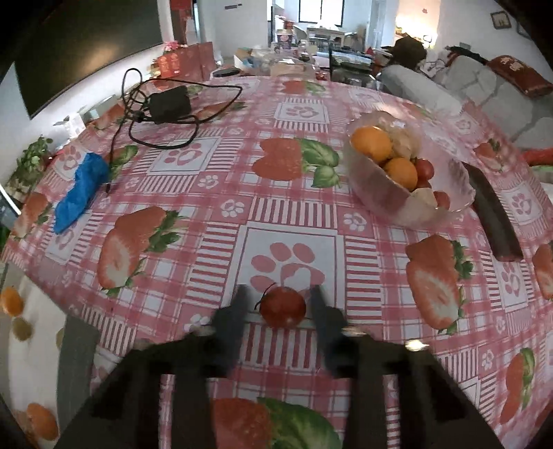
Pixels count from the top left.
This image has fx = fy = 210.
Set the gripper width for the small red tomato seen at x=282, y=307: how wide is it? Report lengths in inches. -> Roughly 1.0 inches.
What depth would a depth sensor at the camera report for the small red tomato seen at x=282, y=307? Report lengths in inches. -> Roughly 4.2 inches.
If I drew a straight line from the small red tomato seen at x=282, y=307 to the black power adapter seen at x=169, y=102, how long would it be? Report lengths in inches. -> Roughly 12.9 inches.
